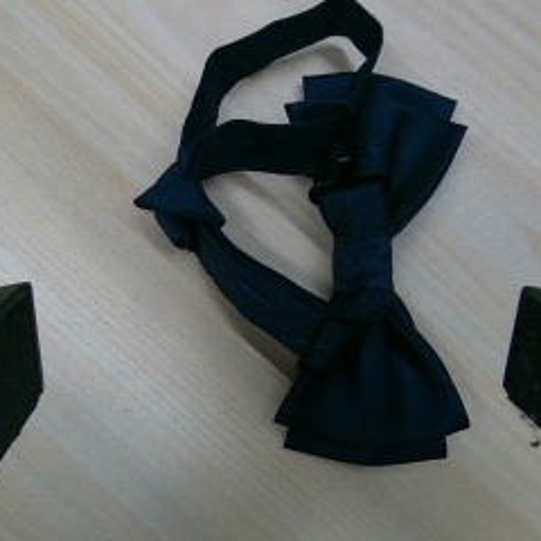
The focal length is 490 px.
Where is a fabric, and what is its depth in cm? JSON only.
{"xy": [370, 411], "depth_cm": 14.5}
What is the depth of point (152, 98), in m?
0.161
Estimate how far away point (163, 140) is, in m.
0.160
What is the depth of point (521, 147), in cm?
15.5
